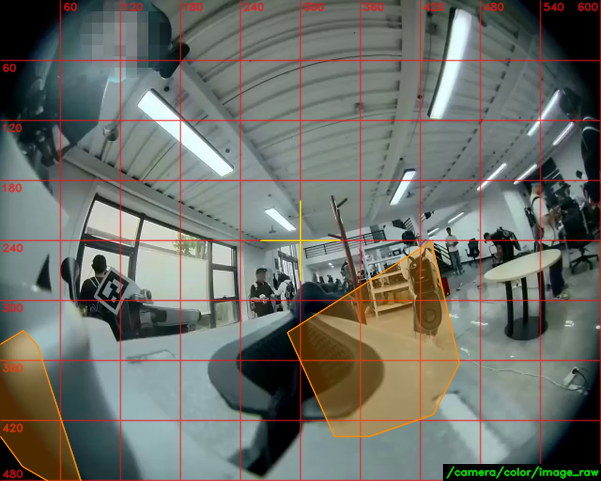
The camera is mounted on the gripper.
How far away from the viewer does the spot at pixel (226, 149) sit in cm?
149 centimetres

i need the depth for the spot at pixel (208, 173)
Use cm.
176 centimetres

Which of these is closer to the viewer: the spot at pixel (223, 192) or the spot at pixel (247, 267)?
the spot at pixel (223, 192)

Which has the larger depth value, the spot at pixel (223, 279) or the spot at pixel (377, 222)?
the spot at pixel (377, 222)

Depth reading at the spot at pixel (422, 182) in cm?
262 centimetres

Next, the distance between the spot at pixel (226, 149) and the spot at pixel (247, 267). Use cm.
321 centimetres

